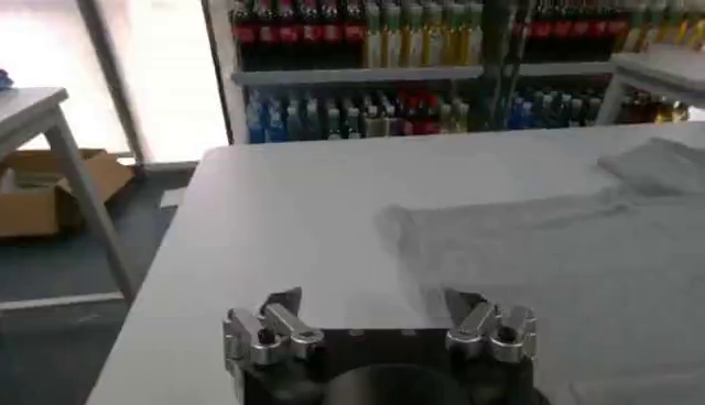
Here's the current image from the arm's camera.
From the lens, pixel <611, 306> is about 30.7 cm away.
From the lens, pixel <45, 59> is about 166.1 cm away.
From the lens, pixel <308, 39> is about 118.3 cm away.
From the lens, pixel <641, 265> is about 35.2 cm away.
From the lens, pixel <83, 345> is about 112.8 cm away.
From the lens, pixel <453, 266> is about 34.9 cm away.
